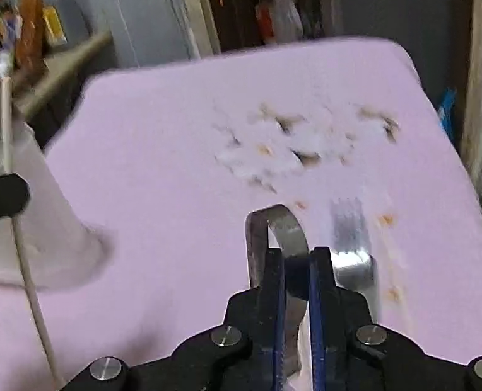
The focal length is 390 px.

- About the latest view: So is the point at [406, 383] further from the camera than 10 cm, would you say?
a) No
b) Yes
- a)
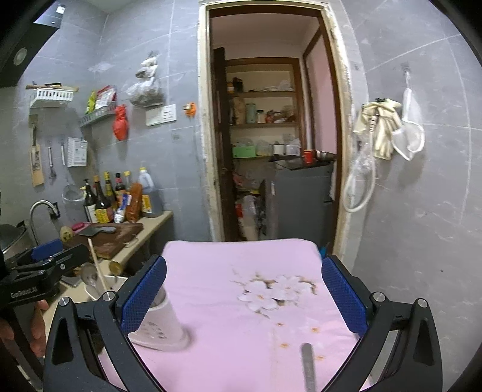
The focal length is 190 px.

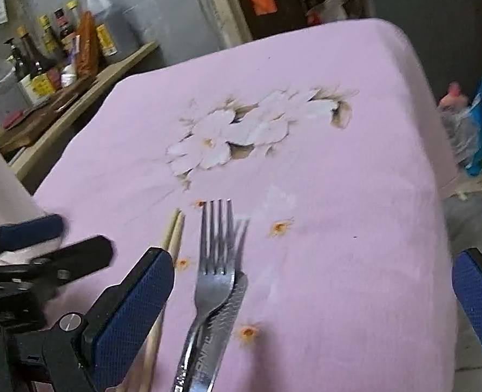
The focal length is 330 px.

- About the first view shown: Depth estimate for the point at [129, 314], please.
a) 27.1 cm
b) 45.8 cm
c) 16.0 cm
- a)
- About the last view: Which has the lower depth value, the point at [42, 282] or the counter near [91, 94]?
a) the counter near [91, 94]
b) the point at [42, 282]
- b)
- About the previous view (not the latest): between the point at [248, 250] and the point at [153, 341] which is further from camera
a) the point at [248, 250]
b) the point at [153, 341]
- a)
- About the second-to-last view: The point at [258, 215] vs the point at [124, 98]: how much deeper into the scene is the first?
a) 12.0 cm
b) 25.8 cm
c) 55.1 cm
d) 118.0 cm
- d)
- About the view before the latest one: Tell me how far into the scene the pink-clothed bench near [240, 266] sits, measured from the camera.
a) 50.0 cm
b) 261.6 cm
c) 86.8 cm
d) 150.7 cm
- a)
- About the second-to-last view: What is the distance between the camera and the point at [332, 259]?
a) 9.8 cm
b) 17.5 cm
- a)
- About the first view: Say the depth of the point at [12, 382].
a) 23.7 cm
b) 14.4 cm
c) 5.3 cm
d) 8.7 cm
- a)
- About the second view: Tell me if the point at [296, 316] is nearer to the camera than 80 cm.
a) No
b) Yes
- b)
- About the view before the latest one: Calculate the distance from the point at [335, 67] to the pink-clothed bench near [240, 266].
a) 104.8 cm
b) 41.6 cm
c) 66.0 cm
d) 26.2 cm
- a)
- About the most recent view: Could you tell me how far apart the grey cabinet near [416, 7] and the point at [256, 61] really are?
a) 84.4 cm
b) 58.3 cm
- a)
